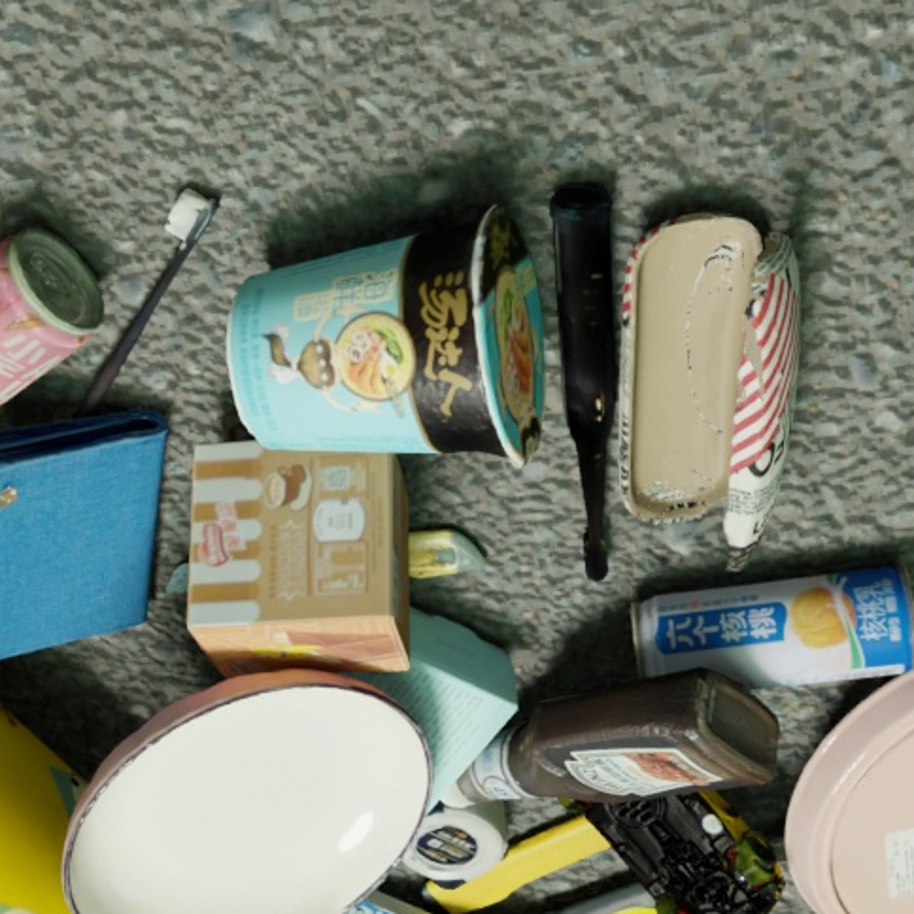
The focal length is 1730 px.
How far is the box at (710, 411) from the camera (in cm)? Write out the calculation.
Edges: (743, 217), (730, 565)
True span across the view ≈ 15.5 cm
Span in pixels = √((743 - 730)² + (565 - 217)²) = 348 px
Depth = focal length × true span / span in pixels = 1730 × 15.5 / 348 = 77.1 cm
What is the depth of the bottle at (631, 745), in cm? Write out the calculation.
Edges: (441, 798), (777, 762)
True span across the view ≈ 17.3 cm
Span in pixels = √((777 - 441)² + (798 - 762)²) = 338 px
Depth = focal length × true span / span in pixels = 1730 × 17.3 / 338 = 88.5 cm
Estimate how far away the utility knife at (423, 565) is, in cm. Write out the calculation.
Edges: (165, 591), (480, 547)
True span across the view ≈ 16.3 cm
Span in pixels = √((480 - 165)² + (591 - 547)²) = 318 px
Depth = focal length × true span / span in pixels = 1730 × 16.3 / 318 = 88.7 cm
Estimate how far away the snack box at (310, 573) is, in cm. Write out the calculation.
Edges: (250, 441), (250, 672)
True span across the view ≈ 11.0 cm
Span in pixels = 672 - 441 = 231 px
Depth = focal length × true span / span in pixels = 1730 × 11.0 / 231 = 82.4 cm
